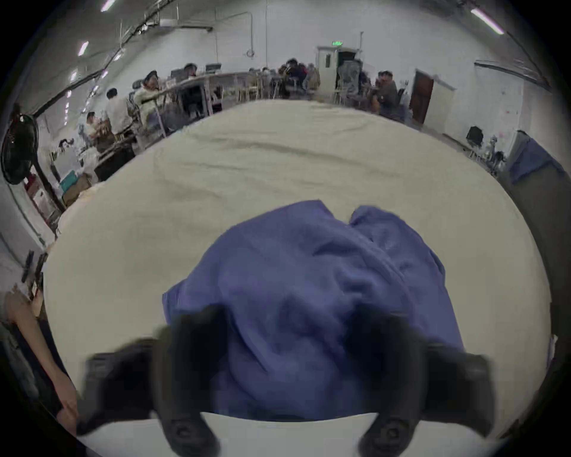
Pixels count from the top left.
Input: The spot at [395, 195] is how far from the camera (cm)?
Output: 25.4 centimetres
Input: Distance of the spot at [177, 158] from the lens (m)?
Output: 0.347 metres
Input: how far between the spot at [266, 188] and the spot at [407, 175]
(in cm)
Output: 31.6 centimetres
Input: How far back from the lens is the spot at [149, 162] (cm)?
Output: 36.0 centimetres
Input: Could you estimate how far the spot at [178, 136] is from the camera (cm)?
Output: 48.1 centimetres
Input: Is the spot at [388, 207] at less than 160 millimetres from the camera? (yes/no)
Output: no
